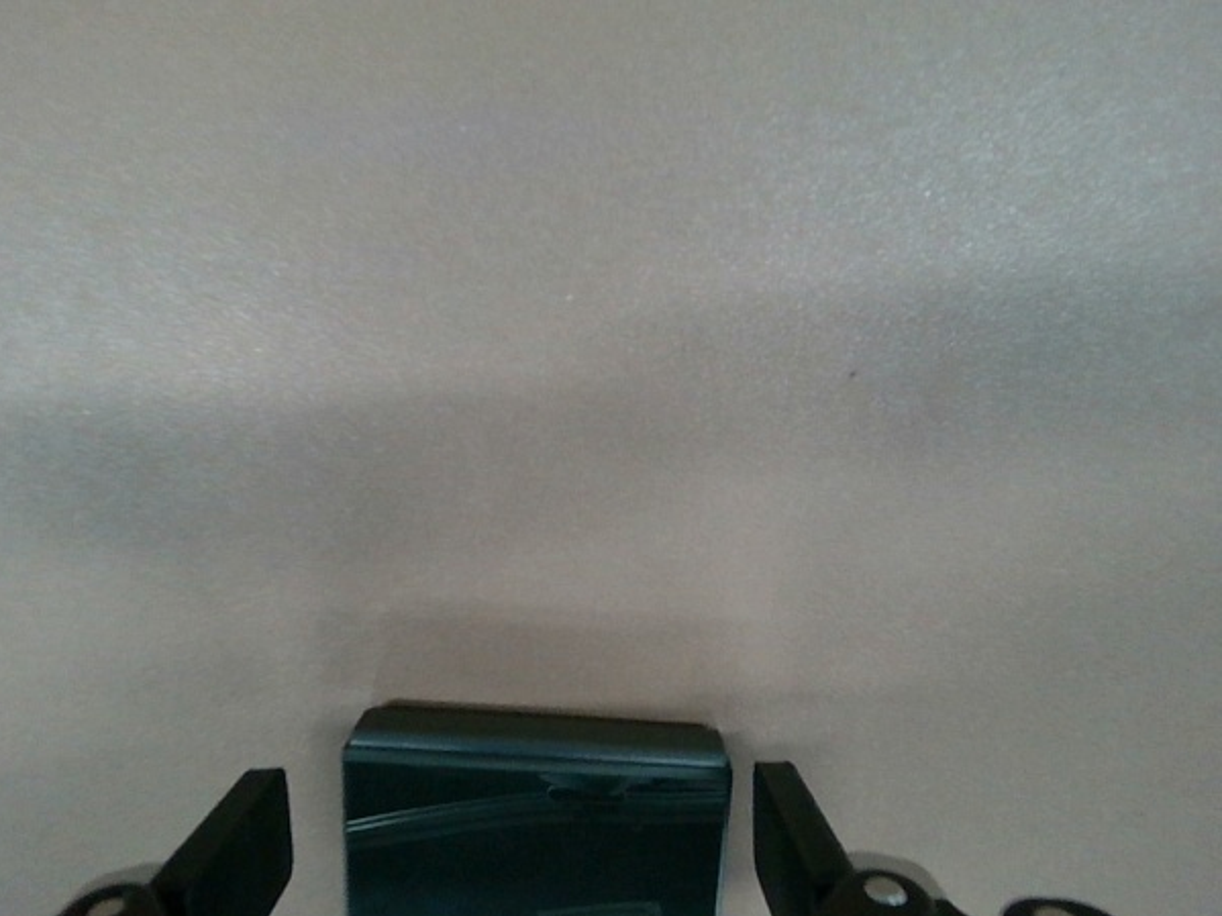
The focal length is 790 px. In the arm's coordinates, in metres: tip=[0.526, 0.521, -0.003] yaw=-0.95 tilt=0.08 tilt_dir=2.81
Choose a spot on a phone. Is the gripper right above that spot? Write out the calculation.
Phone: pixel (537, 849)
Spot straight below the gripper: (522, 780)
Gap right in the picture ≈ 0.005 m
Gap up in the picture ≈ -0.003 m
Picture right, in the arm's axes = (cos(yaw), sin(yaw)) = (cos(-0.95), sin(-0.95)) = (0.582, -0.813)
Picture up, in the arm's axes = (-sin(yaw), cos(yaw)) = (0.813, 0.582)
Move = gap right * picture right + gap up * picture up = 0.005 * (0.582, -0.813) + (-0.003) * (0.813, 0.582) = (0.000, -0.006) m
Target = tip + move = (0.526, 0.521) + (0.000, -0.006) = (0.526, 0.515) m
Length of the move = sqrt(0.000^2 + (-0.006)^2) = 0.006 m
Lined up (within 0.02 m)? 0.006 < 0.02, so yes
